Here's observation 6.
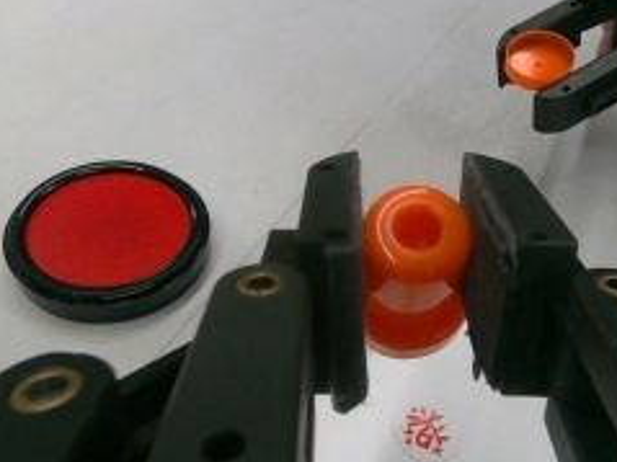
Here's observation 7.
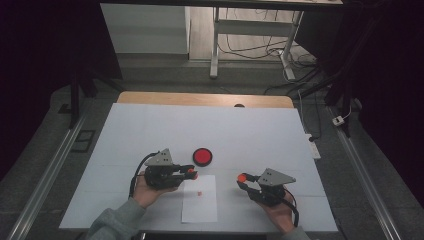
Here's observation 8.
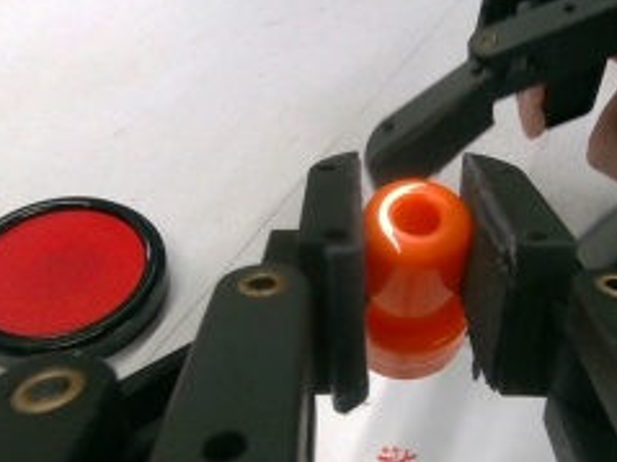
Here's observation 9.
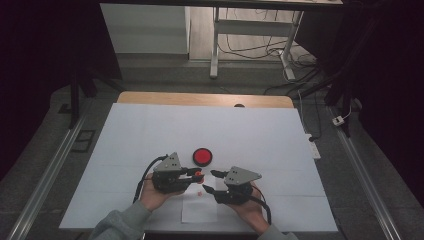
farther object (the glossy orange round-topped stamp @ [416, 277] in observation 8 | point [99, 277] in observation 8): point [99, 277] in observation 8
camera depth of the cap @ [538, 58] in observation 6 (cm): 21.8
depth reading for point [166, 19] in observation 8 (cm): 34.3
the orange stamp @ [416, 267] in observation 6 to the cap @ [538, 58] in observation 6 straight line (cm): 16.4
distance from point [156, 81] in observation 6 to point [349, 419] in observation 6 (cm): 19.7
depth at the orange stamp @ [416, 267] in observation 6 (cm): 9.3
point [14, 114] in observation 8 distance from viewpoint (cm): 27.6
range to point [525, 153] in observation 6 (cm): 28.7
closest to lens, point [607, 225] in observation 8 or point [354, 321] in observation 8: point [354, 321] in observation 8
